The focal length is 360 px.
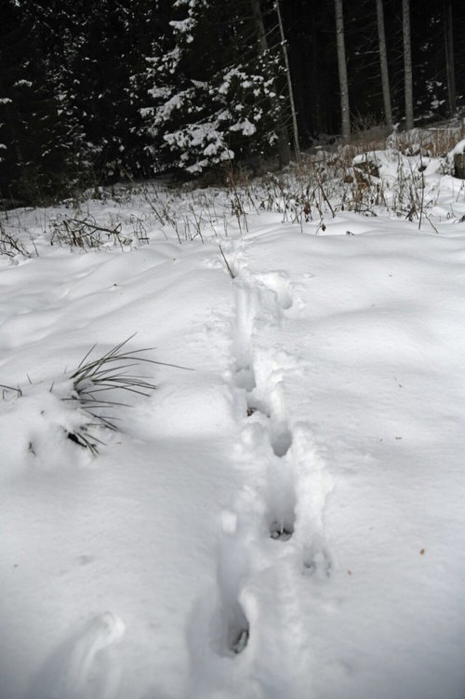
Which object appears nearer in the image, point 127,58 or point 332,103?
point 127,58

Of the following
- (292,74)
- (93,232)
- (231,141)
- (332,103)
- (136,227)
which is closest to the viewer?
(93,232)

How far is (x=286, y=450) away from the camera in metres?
1.13

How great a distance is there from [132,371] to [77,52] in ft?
49.2

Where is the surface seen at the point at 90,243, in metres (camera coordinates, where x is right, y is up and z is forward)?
(-1.56, 1.16, 3.95)

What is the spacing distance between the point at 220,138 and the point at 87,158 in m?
5.87

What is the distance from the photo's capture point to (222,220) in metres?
4.18

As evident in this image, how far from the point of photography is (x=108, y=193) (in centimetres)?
922

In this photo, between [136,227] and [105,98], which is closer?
[136,227]

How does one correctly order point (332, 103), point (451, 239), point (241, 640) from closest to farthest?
point (241, 640)
point (451, 239)
point (332, 103)

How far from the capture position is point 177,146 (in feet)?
27.4

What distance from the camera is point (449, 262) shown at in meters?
1.89

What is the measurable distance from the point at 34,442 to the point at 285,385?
82cm

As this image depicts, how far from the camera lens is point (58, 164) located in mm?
9453

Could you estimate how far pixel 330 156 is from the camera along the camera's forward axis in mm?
7480

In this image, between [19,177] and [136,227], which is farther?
[19,177]

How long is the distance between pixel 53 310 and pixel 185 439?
5.36ft

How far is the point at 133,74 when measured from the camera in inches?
363

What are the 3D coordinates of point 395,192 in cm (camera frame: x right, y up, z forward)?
(173, 167, 382)

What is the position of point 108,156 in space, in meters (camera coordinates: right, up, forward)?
(-4.30, 6.67, 12.47)

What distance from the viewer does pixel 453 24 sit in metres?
16.6

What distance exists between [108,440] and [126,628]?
540 millimetres

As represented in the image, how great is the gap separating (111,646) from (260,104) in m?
9.98
